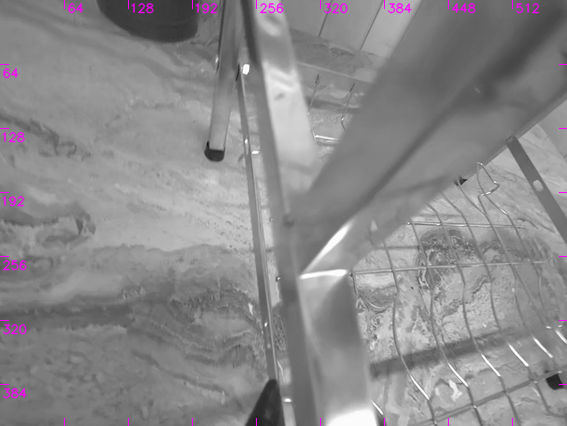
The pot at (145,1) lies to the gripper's left.
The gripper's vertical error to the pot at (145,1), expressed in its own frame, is 141 millimetres up.
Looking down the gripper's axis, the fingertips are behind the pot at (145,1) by 255 millimetres.
